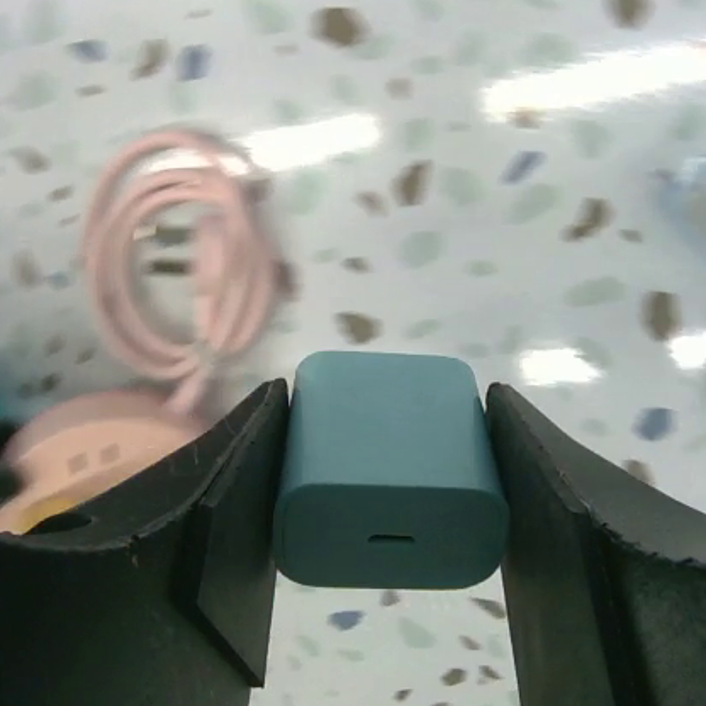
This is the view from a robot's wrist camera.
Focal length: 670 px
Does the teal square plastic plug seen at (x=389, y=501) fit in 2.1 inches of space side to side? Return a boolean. True
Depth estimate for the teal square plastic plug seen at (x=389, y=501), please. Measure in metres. 0.111
